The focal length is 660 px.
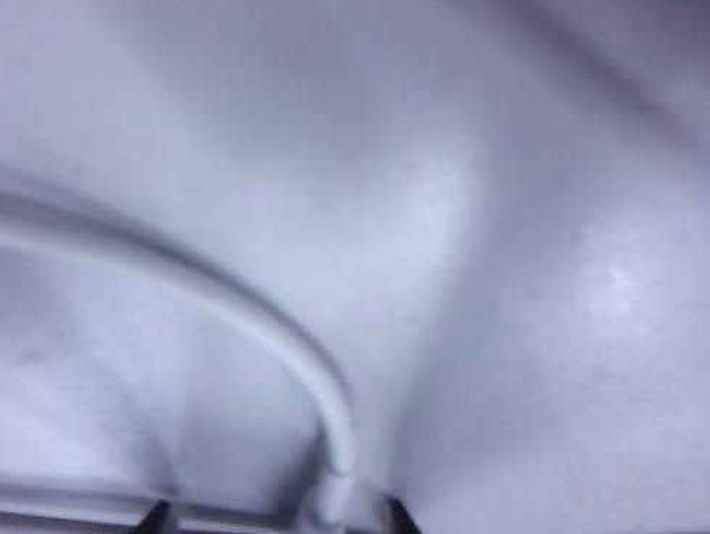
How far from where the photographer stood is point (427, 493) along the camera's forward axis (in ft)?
0.333

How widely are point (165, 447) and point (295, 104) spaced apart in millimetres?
62

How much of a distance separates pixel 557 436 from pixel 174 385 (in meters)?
0.052

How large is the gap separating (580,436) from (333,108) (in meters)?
0.057

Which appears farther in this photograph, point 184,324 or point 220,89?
point 184,324

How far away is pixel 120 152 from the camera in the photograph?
67 millimetres

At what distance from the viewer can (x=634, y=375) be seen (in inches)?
3.18

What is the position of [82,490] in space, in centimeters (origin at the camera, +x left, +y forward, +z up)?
(4.5, 11.0, -3.7)

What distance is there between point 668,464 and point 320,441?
0.156ft

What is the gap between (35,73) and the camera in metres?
0.062

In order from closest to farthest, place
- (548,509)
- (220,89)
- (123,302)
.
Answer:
(220,89) → (123,302) → (548,509)

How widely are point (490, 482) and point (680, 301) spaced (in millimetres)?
41

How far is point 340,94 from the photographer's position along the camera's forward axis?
2.36 inches

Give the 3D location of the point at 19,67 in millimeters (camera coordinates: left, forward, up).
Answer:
(31, 61, 19)

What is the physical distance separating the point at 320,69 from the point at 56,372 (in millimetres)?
59

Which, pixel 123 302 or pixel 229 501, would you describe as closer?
pixel 123 302

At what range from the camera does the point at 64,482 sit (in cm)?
10.9

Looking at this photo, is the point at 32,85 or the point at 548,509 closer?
the point at 32,85

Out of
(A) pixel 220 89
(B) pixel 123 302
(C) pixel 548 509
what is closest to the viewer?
(A) pixel 220 89

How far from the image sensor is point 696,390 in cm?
8.1

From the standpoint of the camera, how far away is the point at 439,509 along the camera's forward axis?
0.104m

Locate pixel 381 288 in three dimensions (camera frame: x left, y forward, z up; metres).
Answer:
(-0.003, 0.075, -0.002)

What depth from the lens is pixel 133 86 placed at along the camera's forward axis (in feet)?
0.202
